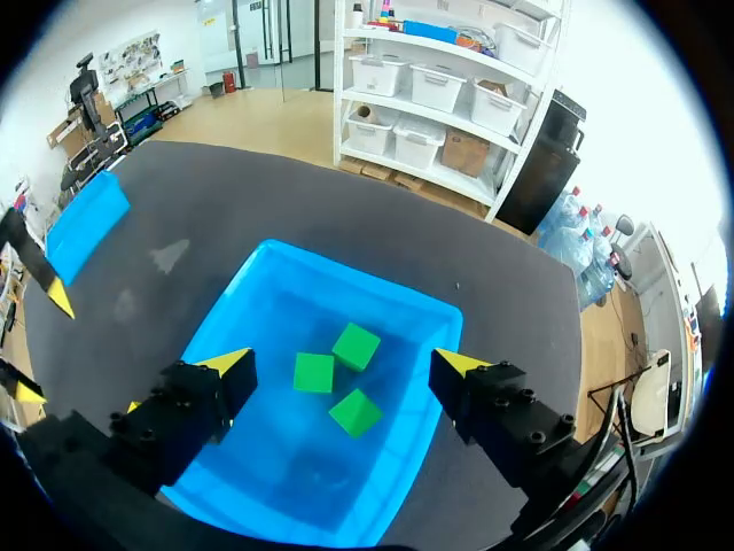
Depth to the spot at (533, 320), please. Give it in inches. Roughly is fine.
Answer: 9
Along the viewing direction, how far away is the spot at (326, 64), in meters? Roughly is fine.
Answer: 2.33
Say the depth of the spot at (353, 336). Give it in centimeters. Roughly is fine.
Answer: 19
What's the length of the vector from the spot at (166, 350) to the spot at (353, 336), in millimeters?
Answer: 207
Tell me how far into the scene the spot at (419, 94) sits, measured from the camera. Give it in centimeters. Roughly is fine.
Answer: 102
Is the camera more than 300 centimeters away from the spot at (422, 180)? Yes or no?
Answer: no
